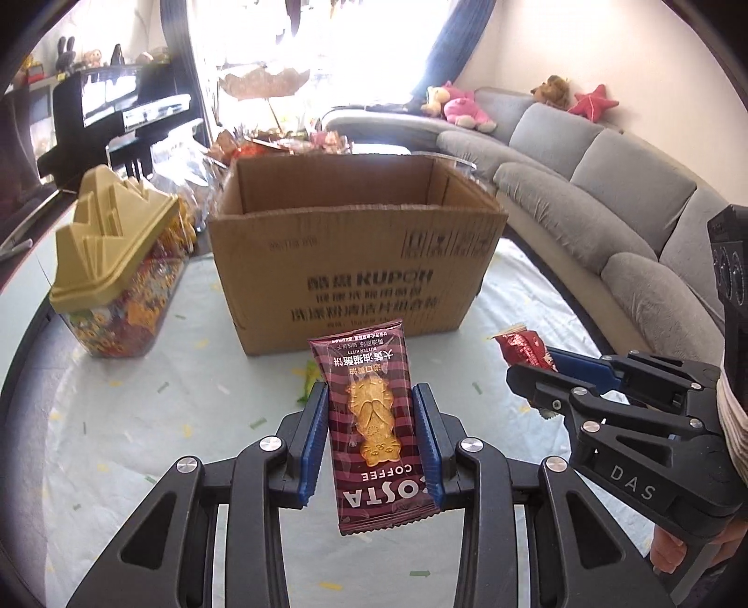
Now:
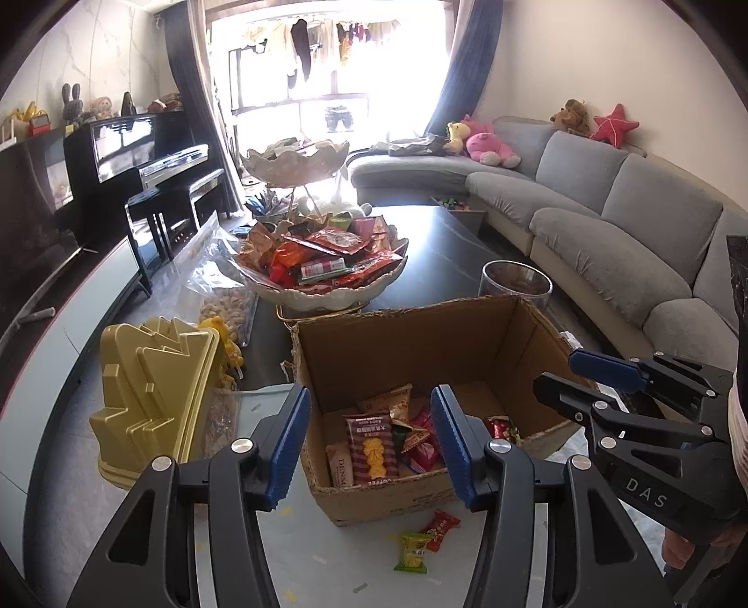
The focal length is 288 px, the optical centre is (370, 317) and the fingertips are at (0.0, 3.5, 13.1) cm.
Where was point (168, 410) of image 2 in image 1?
[121, 232]
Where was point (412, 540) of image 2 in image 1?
[317, 371]
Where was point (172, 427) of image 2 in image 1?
[120, 243]
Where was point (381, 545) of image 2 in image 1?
[287, 379]
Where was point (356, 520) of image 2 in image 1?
[261, 337]
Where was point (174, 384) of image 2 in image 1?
[132, 216]
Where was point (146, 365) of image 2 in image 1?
[113, 195]
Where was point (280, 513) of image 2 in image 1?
[195, 344]
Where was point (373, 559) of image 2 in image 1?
[277, 392]
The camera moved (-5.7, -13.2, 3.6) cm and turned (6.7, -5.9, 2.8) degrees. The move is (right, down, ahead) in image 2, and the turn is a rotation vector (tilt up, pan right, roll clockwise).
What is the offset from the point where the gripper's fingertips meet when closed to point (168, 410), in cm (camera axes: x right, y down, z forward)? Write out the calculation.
Same point in image 1: (121, 232)
Lens distortion: too large to triangulate
Estimated depth ≈ 19.7 cm
Right of the camera ≈ -17.7 cm
Down from the camera ≈ 8.1 cm
Offset = (right, down, depth) - fingertips = (-17.7, 8.1, 19.7) - (0.0, 3.5, 13.1) = (-17.7, 4.6, 6.6) cm
Is that point where the fingertips would close? no
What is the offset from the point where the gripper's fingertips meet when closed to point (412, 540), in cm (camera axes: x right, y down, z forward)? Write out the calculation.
Same point in image 1: (317, 371)
Lens distortion: too large to triangulate
Estimated depth ≈ 20.6 cm
Right of the camera ≈ 3.9 cm
Down from the camera ≈ 20.6 cm
Offset = (right, down, depth) - fingertips = (3.9, 20.6, 20.6) - (0.0, 3.5, 13.1) = (3.9, 17.1, 7.5) cm
Is that point where the fingertips would close? no
